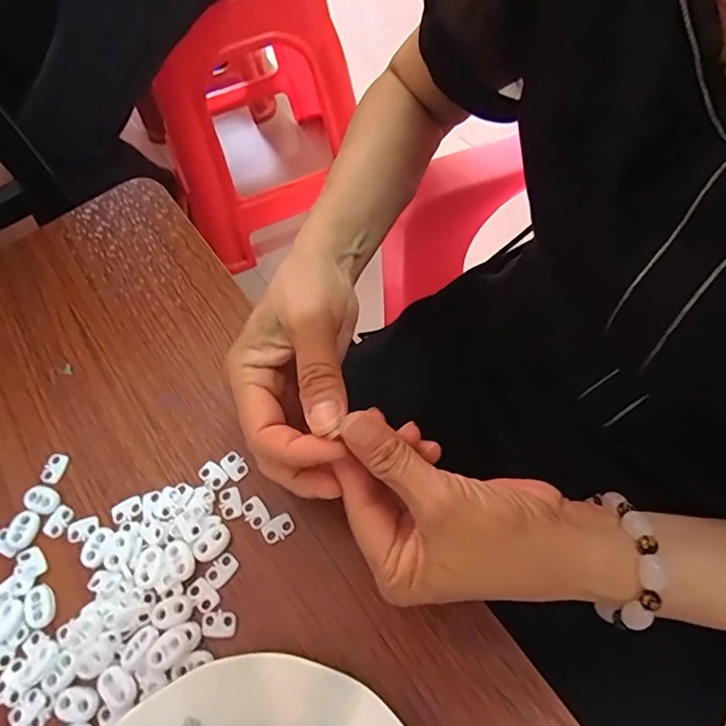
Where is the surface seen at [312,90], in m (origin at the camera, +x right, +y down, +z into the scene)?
(-0.117, -0.627, 1.144)

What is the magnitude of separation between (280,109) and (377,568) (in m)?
1.253

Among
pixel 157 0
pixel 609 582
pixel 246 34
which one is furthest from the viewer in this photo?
pixel 246 34

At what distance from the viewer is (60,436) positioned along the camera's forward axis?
33.8 cm

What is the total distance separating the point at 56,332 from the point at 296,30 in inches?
24.98

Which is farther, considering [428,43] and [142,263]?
[142,263]

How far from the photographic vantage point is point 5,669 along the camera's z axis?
0.890 ft

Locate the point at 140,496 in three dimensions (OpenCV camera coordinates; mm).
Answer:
(-139, 83, 311)

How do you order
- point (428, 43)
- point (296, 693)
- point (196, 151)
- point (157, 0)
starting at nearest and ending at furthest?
point (296, 693), point (428, 43), point (157, 0), point (196, 151)

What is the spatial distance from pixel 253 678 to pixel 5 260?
0.376m

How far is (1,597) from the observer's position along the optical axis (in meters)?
0.286

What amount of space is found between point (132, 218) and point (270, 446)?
29.9 cm

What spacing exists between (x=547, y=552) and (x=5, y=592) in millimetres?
300

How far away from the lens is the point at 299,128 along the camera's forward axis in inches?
49.59

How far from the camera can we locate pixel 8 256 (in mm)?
411

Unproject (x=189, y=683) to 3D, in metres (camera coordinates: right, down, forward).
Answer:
(-0.086, 0.159, 0.246)

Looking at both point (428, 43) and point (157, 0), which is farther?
point (157, 0)

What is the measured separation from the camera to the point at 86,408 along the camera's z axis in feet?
1.135

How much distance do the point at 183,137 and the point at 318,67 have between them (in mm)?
269

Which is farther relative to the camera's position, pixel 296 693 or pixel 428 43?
pixel 428 43

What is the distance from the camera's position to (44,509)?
31.0cm

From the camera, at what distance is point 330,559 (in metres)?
0.286

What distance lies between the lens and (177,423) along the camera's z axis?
0.336m
